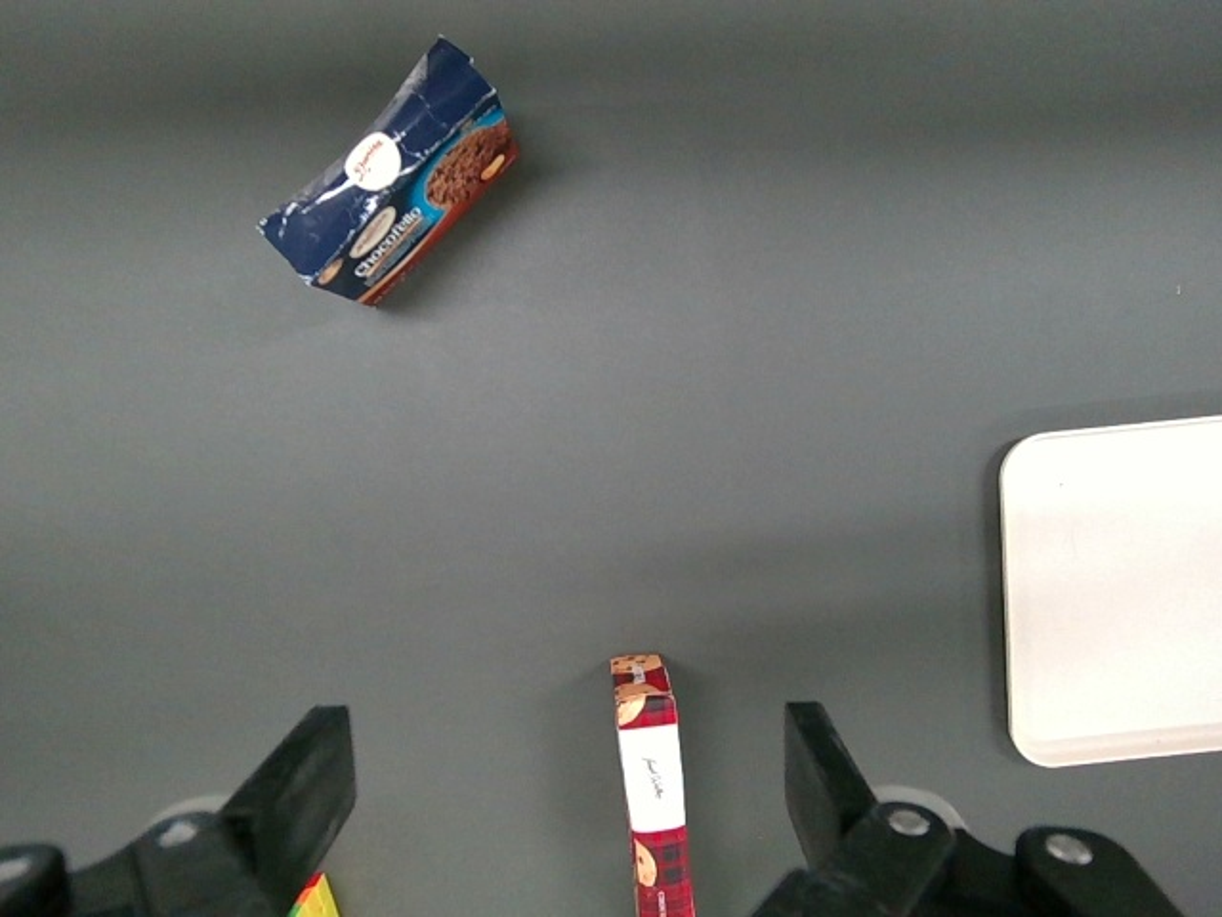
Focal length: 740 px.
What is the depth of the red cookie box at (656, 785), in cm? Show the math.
Real size ~ 3.9 cm
Edge pixels: (625, 788), (682, 783)
Size in the image = sqrt((682 - 625)**2 + (788 - 783)**2) = 57 px
Depth = focal length * real size / size in the image = 740 * 3.9 / 57 = 50.6 cm
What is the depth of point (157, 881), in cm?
9.4
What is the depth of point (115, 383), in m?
0.541
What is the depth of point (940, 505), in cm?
56.7
